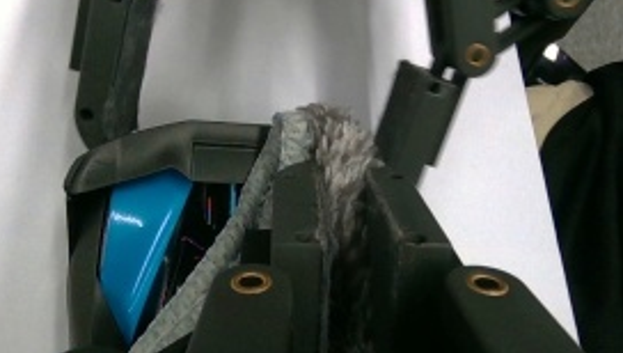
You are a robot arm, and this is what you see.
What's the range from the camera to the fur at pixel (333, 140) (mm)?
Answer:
About 90 millimeters.
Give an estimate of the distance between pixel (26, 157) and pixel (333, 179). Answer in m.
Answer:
About 0.094 meters.
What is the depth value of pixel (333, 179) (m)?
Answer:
About 0.088 meters.
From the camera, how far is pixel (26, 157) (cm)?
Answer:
About 13.3 centimeters.
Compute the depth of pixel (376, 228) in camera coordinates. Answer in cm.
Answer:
About 8.3 centimeters.
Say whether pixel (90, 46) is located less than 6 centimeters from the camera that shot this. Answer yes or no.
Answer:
No.
